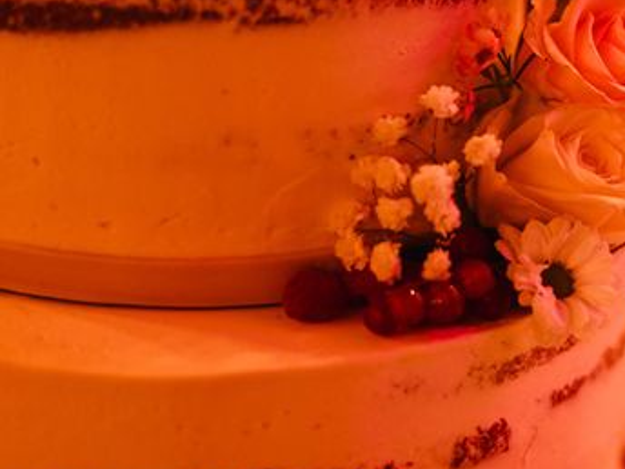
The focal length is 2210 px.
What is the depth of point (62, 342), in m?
0.506
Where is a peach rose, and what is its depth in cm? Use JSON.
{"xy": [587, 169], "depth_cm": 52.3}
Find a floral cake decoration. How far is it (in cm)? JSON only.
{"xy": [560, 166], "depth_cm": 51.7}
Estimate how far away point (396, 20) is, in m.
0.515
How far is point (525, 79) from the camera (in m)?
0.537
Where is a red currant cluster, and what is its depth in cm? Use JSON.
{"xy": [411, 291], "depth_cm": 51.5}
